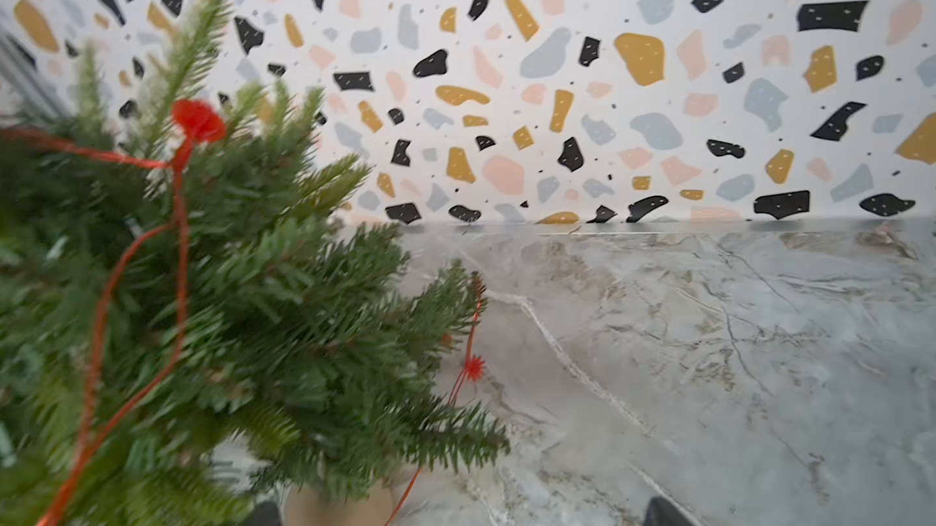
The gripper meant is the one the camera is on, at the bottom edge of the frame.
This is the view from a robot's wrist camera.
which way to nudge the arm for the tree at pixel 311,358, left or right Left
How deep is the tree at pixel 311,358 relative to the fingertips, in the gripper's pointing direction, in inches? 4.4 inches
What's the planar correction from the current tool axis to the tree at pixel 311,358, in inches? Left by 3.0 inches, then down by 1.7 inches
